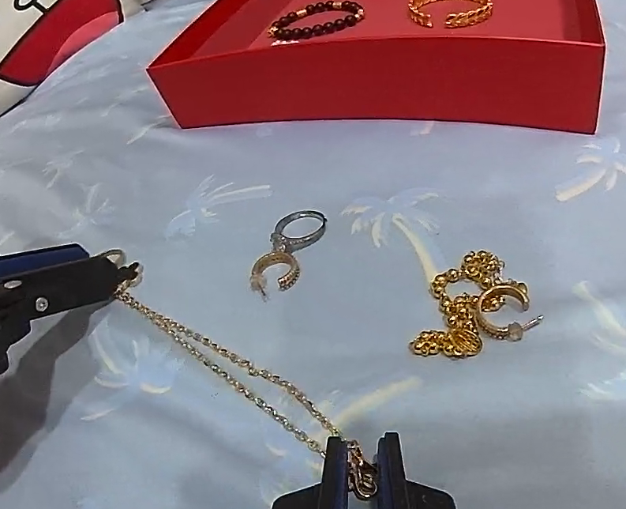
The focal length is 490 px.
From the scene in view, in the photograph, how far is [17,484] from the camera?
14.1 centimetres

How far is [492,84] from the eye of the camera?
0.20m

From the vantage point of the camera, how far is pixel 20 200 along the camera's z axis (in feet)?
1.00

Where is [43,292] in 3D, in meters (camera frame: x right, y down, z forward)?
(-0.096, 0.010, 0.155)

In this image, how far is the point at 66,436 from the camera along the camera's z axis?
0.495ft

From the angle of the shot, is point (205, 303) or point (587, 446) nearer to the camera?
point (587, 446)

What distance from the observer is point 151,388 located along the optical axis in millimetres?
157

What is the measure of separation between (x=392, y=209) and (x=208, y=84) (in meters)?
0.14

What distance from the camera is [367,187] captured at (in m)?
0.20

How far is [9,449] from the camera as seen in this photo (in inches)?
6.04

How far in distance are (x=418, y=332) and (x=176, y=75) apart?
204 mm

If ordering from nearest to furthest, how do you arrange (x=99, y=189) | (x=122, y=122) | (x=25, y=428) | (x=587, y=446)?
(x=587, y=446)
(x=25, y=428)
(x=99, y=189)
(x=122, y=122)

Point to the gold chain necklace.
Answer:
[236,367]

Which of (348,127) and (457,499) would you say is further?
(348,127)

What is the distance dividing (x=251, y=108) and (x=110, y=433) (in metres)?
0.18

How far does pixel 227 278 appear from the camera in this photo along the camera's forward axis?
18.5cm

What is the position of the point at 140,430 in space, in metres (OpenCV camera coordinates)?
(-0.057, 0.055, 0.145)

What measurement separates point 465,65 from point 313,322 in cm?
13.2
